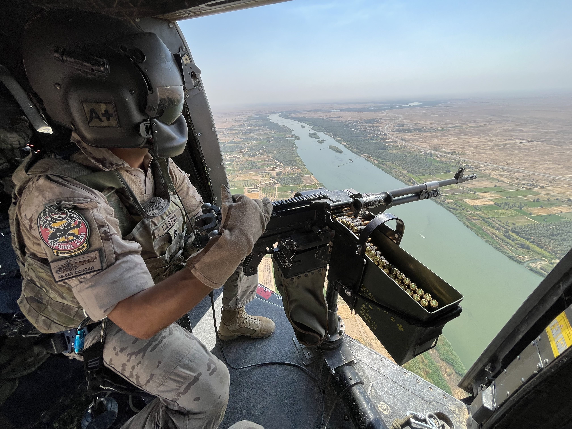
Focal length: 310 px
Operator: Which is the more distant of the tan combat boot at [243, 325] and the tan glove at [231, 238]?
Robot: tan combat boot
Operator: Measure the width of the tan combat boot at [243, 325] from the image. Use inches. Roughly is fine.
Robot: 5
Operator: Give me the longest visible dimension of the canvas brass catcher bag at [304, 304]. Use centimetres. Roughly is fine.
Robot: 31
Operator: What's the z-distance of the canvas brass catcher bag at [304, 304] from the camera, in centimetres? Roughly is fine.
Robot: 101
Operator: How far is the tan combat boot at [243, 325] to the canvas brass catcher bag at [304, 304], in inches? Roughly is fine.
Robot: 16
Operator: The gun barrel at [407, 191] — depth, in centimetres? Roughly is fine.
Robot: 105
